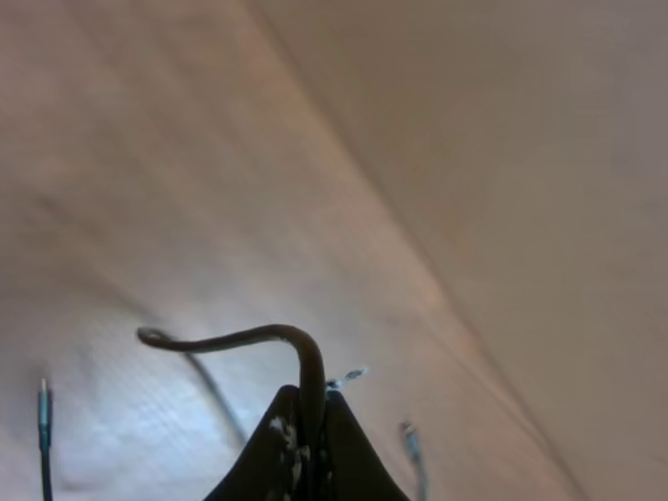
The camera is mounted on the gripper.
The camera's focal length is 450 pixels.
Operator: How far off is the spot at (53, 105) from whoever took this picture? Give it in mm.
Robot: roughly 346 mm
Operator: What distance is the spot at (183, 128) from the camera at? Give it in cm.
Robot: roughly 39.3 cm
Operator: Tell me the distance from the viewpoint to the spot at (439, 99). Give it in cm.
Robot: roughly 36.7 cm
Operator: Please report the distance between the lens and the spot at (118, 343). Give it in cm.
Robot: roughly 34.8 cm
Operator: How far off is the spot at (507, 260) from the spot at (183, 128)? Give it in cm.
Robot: roughly 31.8 cm
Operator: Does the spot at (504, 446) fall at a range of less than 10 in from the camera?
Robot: no
